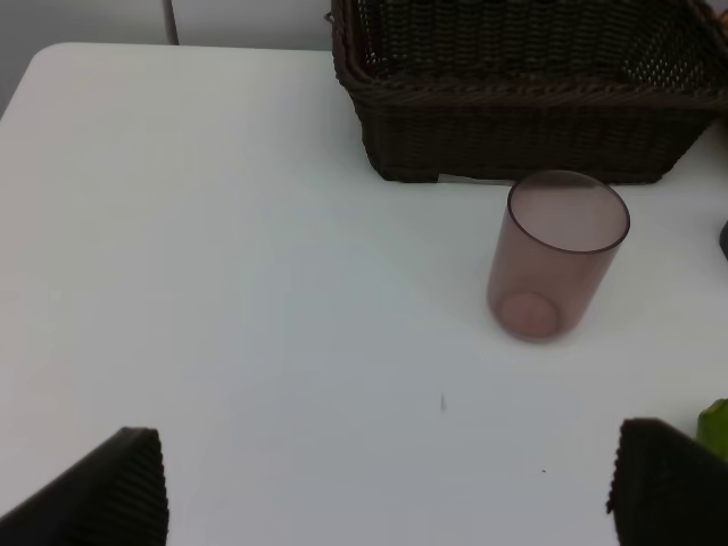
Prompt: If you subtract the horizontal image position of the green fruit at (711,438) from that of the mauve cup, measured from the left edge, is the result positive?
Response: no

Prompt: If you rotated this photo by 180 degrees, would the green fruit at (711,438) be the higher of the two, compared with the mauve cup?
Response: yes

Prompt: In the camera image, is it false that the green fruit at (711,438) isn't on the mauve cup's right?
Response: yes

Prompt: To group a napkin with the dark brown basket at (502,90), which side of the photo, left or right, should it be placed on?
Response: right

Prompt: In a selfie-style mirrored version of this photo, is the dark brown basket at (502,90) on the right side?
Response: no

